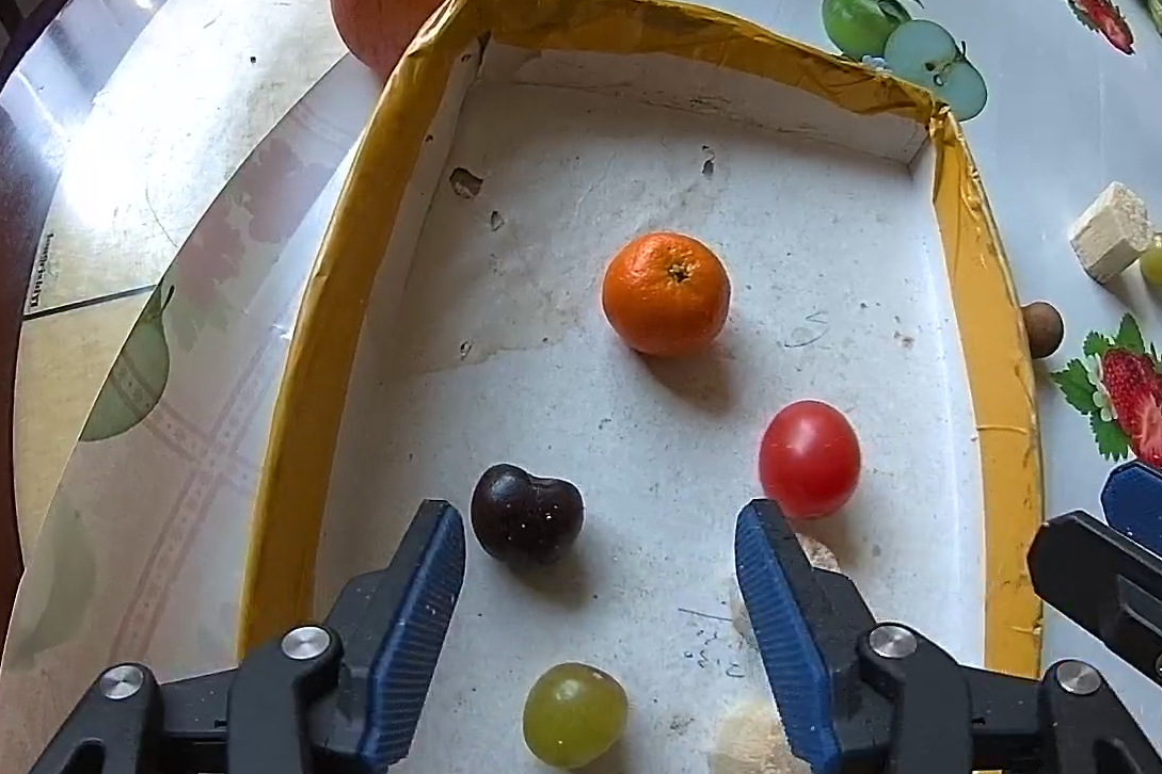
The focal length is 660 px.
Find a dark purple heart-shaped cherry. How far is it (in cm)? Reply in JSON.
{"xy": [525, 513], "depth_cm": 15.1}
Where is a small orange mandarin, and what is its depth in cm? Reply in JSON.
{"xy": [664, 292], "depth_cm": 17.2}
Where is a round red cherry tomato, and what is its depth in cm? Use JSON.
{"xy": [807, 460], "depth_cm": 16.4}
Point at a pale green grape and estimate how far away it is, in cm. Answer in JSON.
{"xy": [573, 713], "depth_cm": 13.3}
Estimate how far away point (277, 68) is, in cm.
27.5
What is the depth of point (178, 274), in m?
0.16
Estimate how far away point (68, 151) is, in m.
0.24
